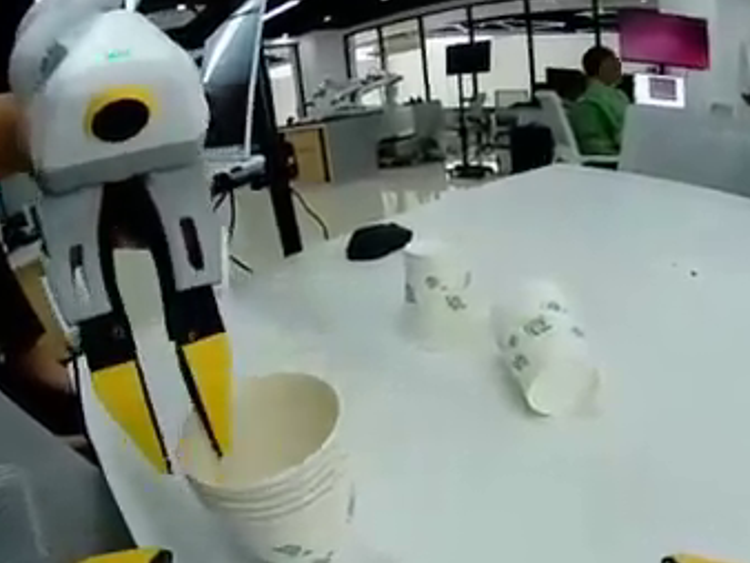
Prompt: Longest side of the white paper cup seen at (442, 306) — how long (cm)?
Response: 8.9 cm.

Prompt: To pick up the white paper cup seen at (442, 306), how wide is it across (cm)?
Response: 6.2 cm.

